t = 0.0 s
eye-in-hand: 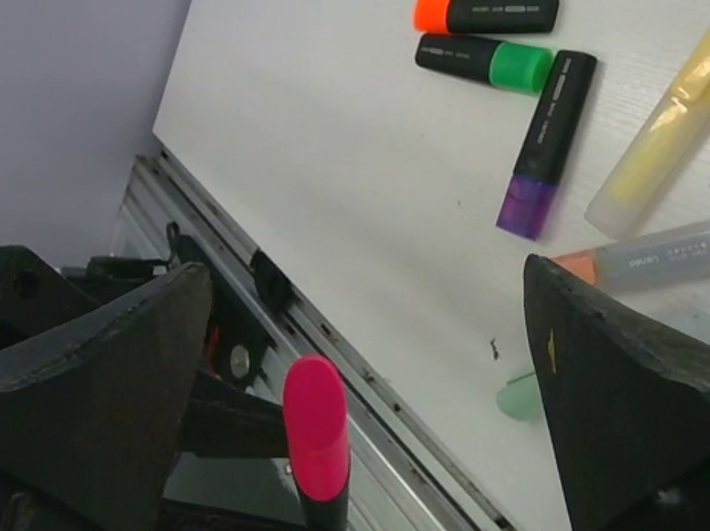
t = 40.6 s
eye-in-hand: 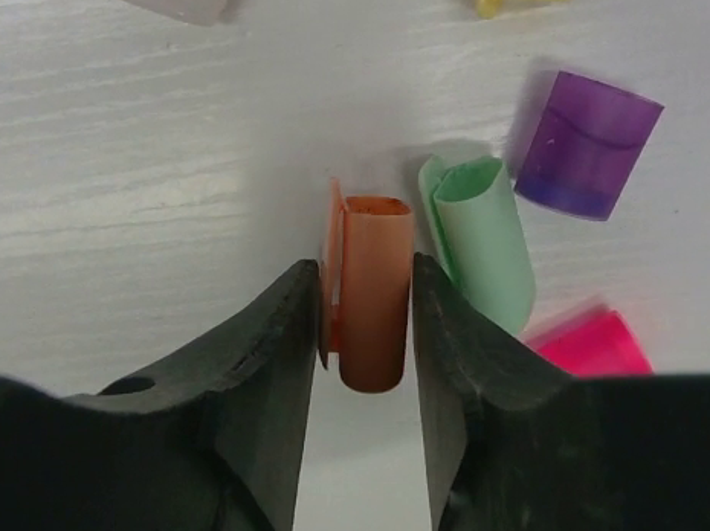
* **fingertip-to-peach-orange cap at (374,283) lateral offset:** 0.3 cm to the right
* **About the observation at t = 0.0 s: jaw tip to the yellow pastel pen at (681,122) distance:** 19.6 cm
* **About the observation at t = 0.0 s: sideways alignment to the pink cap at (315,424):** 1.3 cm to the left
